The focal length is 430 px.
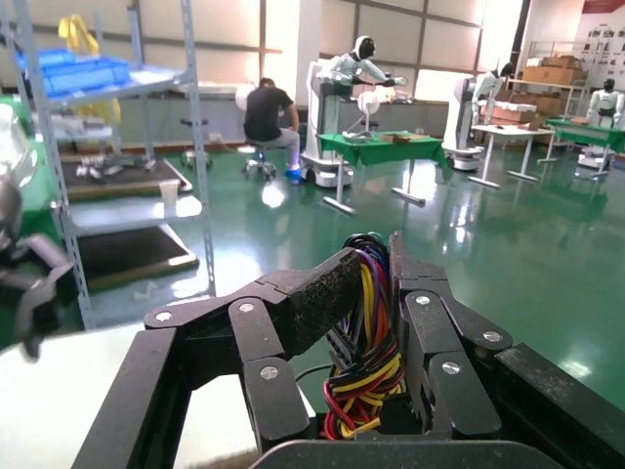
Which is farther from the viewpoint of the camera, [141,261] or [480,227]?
[480,227]

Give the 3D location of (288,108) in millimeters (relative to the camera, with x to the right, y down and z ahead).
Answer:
(-279, -1519, 5221)

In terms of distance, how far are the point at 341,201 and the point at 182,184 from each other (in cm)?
249.9

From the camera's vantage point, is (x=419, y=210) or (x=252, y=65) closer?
(x=419, y=210)

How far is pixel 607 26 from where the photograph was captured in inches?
272.35

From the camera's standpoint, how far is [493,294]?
282.4 cm

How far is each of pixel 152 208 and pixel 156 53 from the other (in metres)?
4.819

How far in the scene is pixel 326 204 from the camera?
4217 millimetres

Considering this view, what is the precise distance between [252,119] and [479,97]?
3.261m

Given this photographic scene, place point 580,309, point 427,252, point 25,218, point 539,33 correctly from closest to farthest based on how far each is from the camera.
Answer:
point 25,218, point 580,309, point 427,252, point 539,33

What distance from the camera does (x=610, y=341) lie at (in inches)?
92.16

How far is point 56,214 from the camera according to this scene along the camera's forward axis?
1.434 metres

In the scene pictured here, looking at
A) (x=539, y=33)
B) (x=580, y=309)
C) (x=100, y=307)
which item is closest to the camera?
(x=100, y=307)

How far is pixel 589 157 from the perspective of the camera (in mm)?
6825

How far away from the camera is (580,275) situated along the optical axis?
3.116 metres

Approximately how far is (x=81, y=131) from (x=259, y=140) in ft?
7.029

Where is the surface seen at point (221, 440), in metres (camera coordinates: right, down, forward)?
(-0.173, 0.393, 0.825)

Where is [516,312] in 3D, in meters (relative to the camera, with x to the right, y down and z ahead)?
(1.312, 0.501, 2.628)

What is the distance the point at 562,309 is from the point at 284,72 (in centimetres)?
534.6

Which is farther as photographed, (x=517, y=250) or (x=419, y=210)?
(x=419, y=210)

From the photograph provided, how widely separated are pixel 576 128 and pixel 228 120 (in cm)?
555.8

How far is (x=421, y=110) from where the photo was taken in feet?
26.429

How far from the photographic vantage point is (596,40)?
7082 mm
